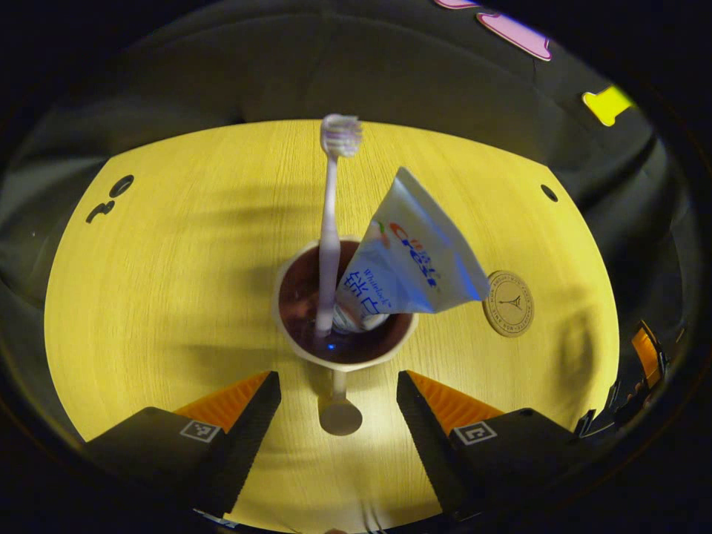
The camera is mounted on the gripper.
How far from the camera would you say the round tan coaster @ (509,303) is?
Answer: 24.8 centimetres
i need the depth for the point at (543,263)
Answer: 29.0 centimetres
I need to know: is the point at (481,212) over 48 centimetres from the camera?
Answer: nope
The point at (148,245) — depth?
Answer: 20.2 centimetres
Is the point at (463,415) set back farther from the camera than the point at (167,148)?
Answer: nope
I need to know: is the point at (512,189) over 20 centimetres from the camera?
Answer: yep
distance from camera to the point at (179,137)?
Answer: 28.7 centimetres
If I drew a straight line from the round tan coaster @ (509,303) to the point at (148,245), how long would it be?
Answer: 44.6 centimetres
